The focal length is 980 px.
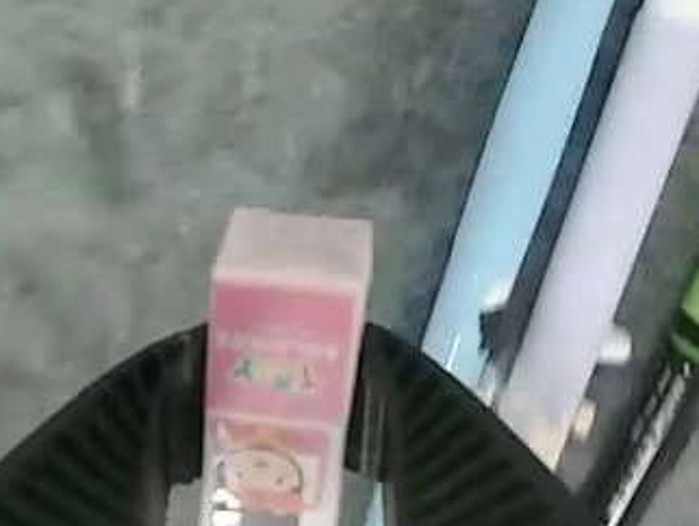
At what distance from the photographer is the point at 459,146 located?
0.162 m

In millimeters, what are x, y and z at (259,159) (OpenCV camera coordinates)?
(-15, -17, 161)

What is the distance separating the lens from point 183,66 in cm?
15.6

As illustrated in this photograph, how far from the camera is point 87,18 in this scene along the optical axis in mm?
153

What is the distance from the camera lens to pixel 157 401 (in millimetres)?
117

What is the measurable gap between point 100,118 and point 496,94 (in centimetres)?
6.5

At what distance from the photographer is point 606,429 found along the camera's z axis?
0.595ft

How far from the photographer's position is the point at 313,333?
0.382 ft

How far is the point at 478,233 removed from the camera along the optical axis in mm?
157

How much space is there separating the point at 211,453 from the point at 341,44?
0.224 feet

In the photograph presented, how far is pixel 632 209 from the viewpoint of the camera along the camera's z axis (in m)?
0.155

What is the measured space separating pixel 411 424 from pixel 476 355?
0.052 m

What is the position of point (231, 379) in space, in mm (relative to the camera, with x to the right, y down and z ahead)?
(-14, 14, 119)

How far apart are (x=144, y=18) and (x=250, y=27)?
0.017 m

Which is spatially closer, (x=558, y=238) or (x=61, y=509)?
(x=61, y=509)

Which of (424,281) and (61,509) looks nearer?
(61,509)

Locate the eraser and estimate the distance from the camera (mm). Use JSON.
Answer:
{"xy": [272, 520], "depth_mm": 128}
